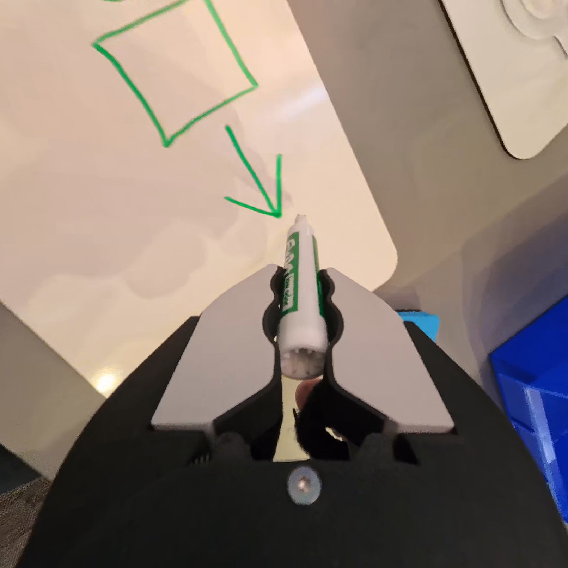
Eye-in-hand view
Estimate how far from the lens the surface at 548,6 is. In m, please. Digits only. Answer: 0.202
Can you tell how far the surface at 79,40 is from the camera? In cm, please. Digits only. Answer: 15.4
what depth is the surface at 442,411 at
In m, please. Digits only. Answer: 0.064
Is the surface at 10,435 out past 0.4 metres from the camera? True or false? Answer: false
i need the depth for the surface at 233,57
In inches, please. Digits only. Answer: 6.7
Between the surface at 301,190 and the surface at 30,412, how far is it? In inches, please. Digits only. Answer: 8.6
